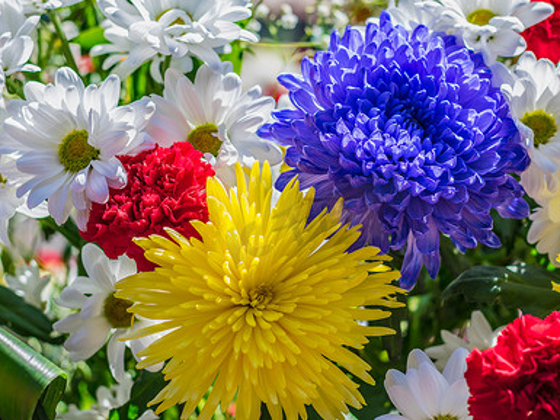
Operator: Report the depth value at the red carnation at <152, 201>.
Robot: 49.3 centimetres
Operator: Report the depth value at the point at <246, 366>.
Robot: 49.2 centimetres
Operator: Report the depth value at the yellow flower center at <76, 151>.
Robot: 51.2 centimetres
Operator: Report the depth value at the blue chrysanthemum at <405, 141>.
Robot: 48.4 centimetres
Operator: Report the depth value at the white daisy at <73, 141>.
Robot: 51.4 centimetres
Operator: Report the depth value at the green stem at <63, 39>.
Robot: 58.3 centimetres
